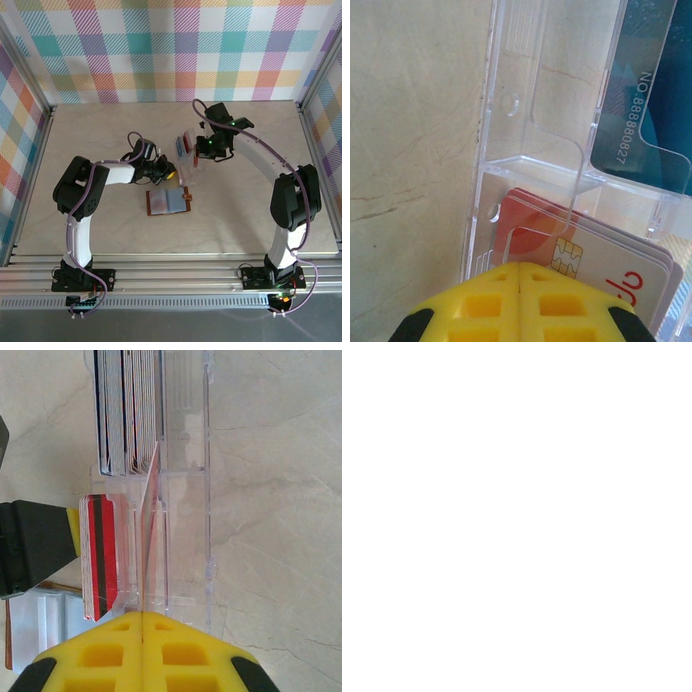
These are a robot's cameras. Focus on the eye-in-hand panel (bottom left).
### camera to the credit cards located at [100, 556] distance pls
Use centimetres. Tell me briefly.
The depth is 19.4 cm.

### The length of the credit cards located at [100, 556] is what? Use centimetres. Tell me briefly.
close to 8.6 cm

